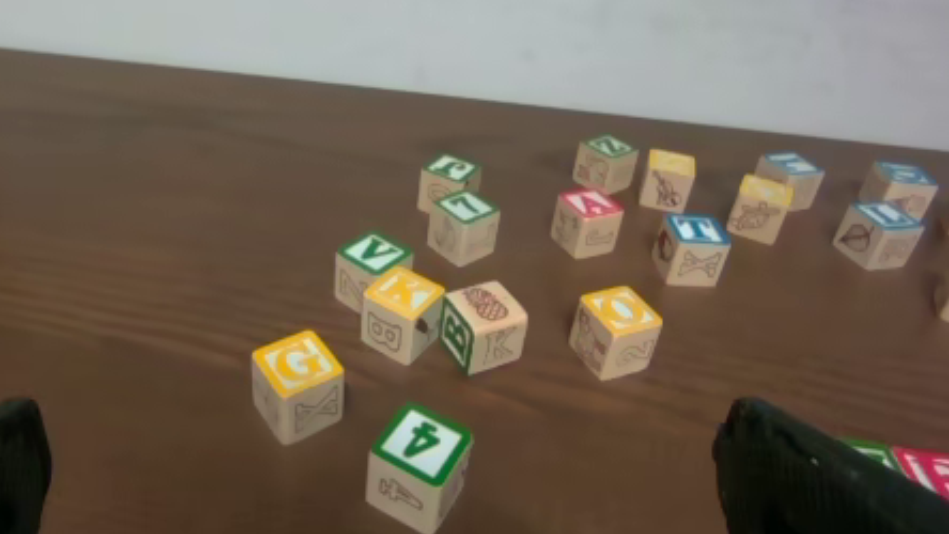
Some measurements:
Is the yellow-faced cube located at (298, 372) less than 100 mm away from the gripper tips or not? Answer: No
Please report the left/right offset of the yellow block located at (402, 291) from the gripper. Answer: Right by 13 mm
Tell me the along-axis distance from the gripper's tips to the yellow block located at (402, 291). Answer: 211 mm
